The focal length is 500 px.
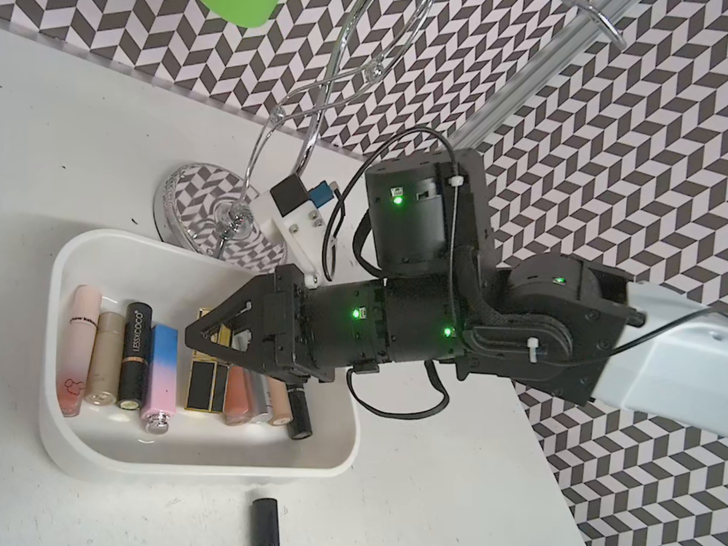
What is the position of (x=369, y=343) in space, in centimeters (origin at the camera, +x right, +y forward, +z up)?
(0.3, 33.0, -4.5)

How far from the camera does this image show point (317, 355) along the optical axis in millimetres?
338

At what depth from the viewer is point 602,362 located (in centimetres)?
29.3

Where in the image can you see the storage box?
(186, 461)

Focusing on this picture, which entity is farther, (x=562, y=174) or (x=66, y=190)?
(x=562, y=174)

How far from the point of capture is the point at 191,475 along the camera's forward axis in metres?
0.301

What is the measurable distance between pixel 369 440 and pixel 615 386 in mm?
285

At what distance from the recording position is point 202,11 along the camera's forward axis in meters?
0.566

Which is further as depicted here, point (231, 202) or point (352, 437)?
point (231, 202)

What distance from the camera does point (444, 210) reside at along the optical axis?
0.306 meters

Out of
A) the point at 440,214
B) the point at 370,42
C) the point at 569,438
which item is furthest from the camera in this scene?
the point at 569,438

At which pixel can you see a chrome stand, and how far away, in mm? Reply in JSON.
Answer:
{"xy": [208, 211], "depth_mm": 509}

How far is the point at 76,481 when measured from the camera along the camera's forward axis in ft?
0.972

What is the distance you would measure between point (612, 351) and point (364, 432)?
11.73 inches

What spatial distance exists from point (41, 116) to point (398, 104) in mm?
527

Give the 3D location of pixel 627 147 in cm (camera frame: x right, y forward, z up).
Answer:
(36.1, 79.4, 16.1)

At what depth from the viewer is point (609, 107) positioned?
0.813 meters

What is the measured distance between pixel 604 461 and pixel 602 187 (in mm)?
374

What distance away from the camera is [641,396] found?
29.8cm
